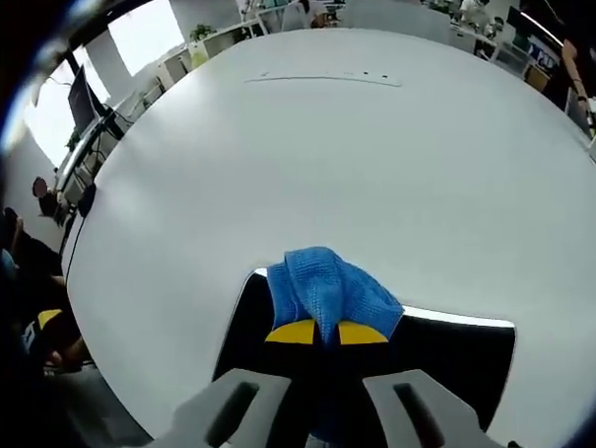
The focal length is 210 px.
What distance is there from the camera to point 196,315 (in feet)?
0.509

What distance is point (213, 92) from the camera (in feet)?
1.201

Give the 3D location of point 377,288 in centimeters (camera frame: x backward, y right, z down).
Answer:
(-11.0, 4.6, 3.8)

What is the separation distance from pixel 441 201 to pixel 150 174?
0.398m

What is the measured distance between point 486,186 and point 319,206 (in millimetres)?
190

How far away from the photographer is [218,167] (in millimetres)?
231

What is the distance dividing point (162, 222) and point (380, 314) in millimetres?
245

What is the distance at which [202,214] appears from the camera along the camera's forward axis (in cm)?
20.3

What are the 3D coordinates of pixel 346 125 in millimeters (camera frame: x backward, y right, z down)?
(-225, 56, -119)

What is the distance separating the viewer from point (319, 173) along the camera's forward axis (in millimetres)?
197

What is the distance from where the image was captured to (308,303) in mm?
103

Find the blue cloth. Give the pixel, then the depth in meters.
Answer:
(328, 292), 0.104 meters

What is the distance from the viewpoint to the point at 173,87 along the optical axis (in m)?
0.521

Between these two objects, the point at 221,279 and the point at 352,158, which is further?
the point at 352,158

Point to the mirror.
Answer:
[461, 358]

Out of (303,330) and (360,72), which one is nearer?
(303,330)

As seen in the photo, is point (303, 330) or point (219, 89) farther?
point (219, 89)

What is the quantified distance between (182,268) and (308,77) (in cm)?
36.0

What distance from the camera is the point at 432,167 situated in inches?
7.00
